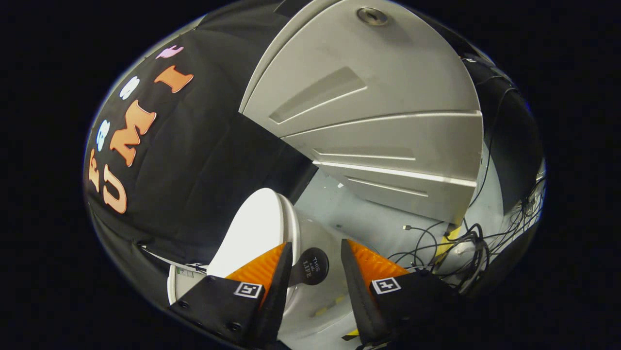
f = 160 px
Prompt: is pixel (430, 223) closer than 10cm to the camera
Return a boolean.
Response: False

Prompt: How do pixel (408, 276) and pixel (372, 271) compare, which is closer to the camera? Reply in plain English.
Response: Pixel (408, 276) is closest.

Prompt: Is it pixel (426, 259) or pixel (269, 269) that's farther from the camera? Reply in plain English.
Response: It's pixel (426, 259).

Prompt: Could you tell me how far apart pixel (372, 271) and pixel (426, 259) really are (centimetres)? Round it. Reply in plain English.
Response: Straight line: 26cm.

